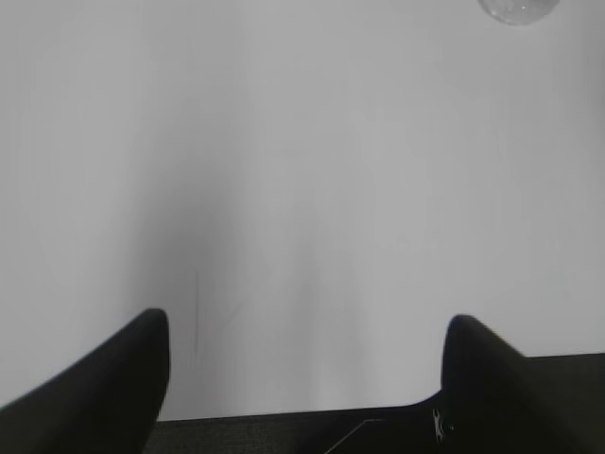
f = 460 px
The point at column 595, row 104 lies at roughly 0.362 m from the camera.
Seen from the camera, the point at column 475, row 339 lies at a depth of 0.101 m.
Behind the dark strip at column 246, row 432, at a greater camera distance, sits the point at column 163, row 17, by 0.077 m.
The real-world distance between the point at column 475, row 339 and the dark strip at column 246, row 432 is approximately 0.234 m.
The real-world distance between the point at column 163, row 17 and the point at column 595, row 104 is approximately 0.343 m.
